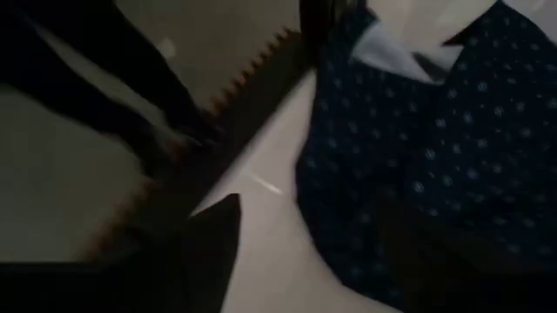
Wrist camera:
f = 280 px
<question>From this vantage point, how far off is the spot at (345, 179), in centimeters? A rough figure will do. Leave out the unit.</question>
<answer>20</answer>
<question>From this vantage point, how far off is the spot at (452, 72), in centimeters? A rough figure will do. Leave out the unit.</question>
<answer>21</answer>
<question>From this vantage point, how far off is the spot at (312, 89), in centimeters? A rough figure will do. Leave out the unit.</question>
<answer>24</answer>
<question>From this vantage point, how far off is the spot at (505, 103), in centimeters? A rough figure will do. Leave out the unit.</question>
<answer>20</answer>
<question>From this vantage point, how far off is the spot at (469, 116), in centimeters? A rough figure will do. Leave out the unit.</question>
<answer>20</answer>
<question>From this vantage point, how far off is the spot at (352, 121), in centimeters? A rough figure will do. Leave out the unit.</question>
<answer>22</answer>
